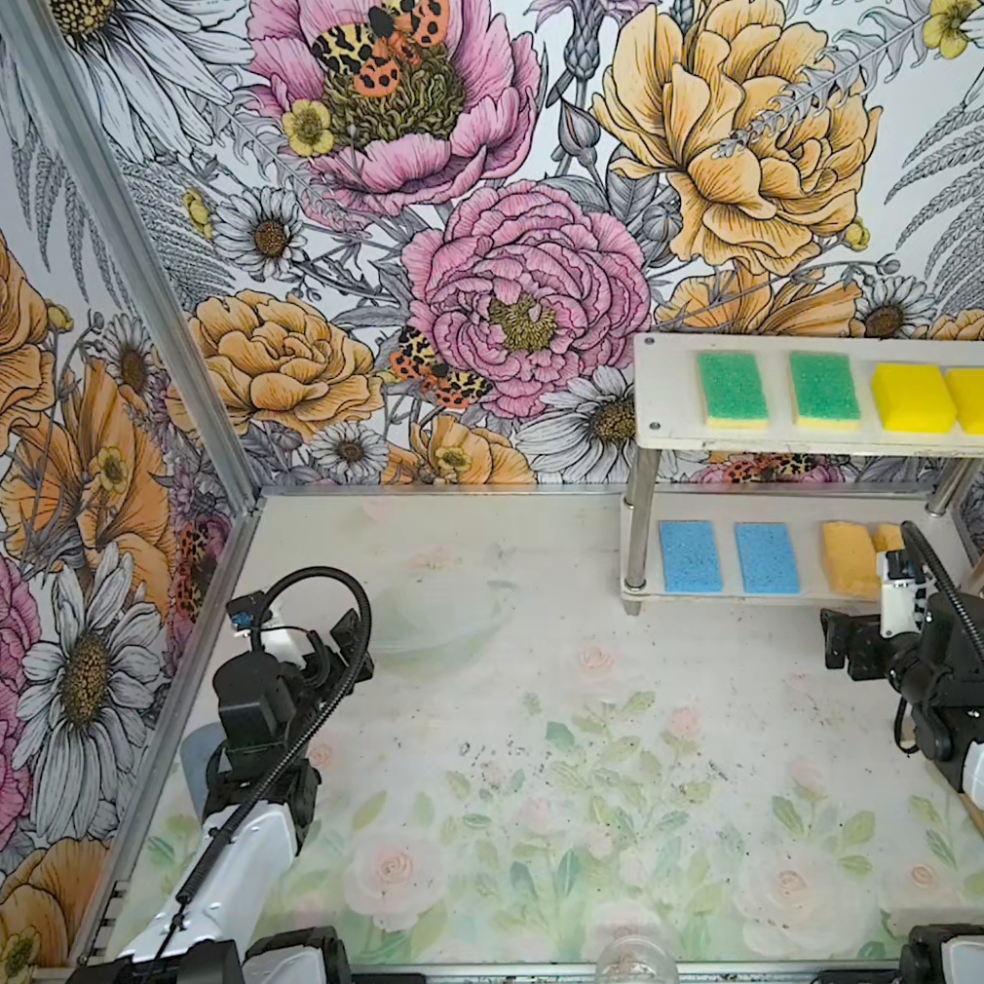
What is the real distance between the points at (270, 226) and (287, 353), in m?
0.19
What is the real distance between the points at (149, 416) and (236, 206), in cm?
30.3
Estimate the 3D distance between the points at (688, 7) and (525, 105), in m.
0.20
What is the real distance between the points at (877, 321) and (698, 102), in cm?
40.3
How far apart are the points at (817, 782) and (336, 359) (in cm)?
88.9
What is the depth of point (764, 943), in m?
0.80
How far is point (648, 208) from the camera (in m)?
0.94
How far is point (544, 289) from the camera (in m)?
1.02
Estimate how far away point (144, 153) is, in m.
0.88
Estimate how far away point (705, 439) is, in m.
0.81
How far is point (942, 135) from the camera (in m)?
0.88
